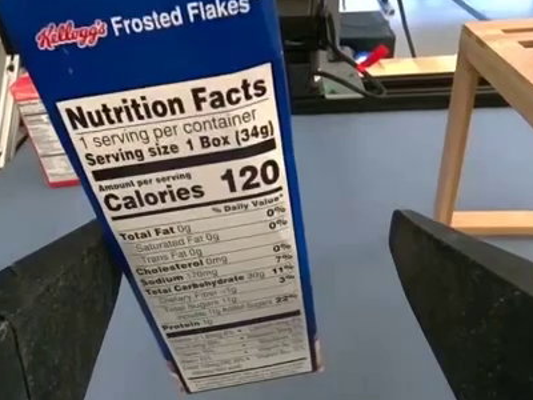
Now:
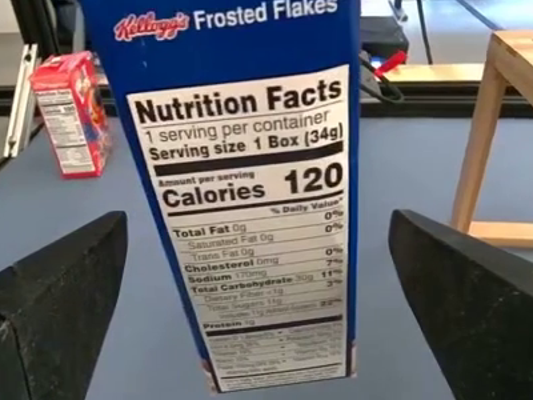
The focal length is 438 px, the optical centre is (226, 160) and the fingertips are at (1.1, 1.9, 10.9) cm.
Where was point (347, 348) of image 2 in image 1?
[309, 343]
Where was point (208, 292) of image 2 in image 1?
[162, 294]
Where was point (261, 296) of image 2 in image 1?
[216, 295]
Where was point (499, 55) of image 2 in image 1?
[469, 46]
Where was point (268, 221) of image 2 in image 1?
[212, 220]
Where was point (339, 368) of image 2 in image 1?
[304, 363]
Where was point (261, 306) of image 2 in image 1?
[217, 305]
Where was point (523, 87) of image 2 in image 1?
[491, 77]
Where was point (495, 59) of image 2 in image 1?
[466, 50]
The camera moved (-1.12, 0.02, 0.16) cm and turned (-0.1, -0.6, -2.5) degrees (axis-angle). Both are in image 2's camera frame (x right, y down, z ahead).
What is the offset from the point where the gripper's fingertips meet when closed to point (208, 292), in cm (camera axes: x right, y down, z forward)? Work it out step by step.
Same point in image 1: (162, 294)
Lens distortion: small
Corrected for the turn = (162, 294) rotated by (0.1, 0.6, 2.5) degrees = (161, 290)
Parallax in x = 161 - 208 = -47 px
Pixels from centre = 161 - 226 = -65 px
Depth = (focal length * move right - pixels from centre * move ahead) / parallax = (438 * (-1.12) - (-65) * 0.16) / (-47) = (-490.56 - (-10.4)) / (-47) = -480.16 / (-47) = 10.2 cm
Right of the camera = (x - centre x) * depth / focal length = (208 - 226) * 10.2 / 438 = -0.4 cm
Down from the camera = (y - centre y) * depth / focal length = (292 - 160) * 10.2 / 438 = 3.1 cm
From the fingertips = (right, down, depth) - fingertips = (-0.4, 3.1, 10.2) - (1.1, 1.9, 10.9) = (-1.5, 1.2, -0.7) cm
If I closed now, would that point be between the fingertips? yes
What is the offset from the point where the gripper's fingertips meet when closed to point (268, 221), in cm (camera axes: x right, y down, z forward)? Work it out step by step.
Same point in image 1: (212, 220)
Lens distortion: small
Corrected for the turn = (212, 220) rotated by (0.1, 0.6, 2.5) degrees = (214, 219)
Parallax in x = 214 - 268 = -54 px
Pixels from centre = 214 - 226 = -12 px
Depth = (focal length * move right - pixels from centre * move ahead) / parallax = (438 * (-1.12) - (-12) * 0.16) / (-54) = (-490.56 - (-1.92)) / (-54) = -488.64 / (-54) = 9.0 cm
Right of the camera = (x - centre x) * depth / focal length = (268 - 226) * 9.0 / 438 = 0.9 cm
Down from the camera = (y - centre y) * depth / focal length = (221 - 160) * 9.0 / 438 = 1.3 cm
From the fingertips = (right, down, depth) - fingertips = (0.9, 1.3, 9.0) - (1.1, 1.9, 10.9) = (-0.2, -0.6, -1.9) cm
If I closed now, would that point be between the fingertips? maybe
